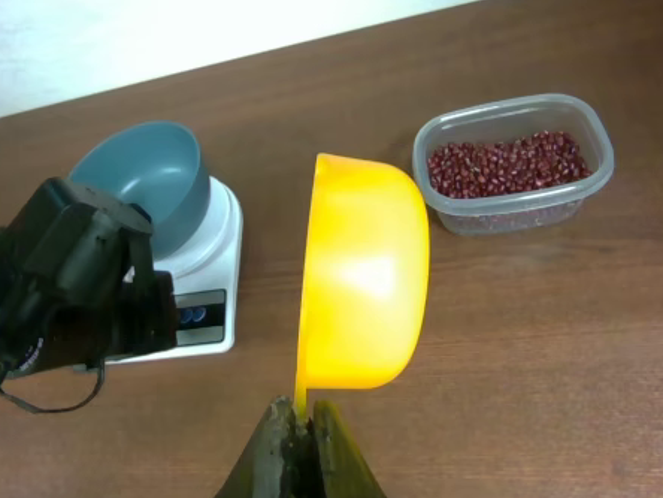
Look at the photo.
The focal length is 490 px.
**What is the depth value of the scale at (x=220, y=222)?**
20.4 in

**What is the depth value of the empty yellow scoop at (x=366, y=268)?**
4.1 in

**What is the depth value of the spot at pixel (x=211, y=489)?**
16.1 in

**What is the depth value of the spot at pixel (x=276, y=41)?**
28.4 in

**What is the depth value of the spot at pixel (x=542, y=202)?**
15.9 in

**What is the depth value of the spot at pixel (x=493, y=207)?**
16.2 in

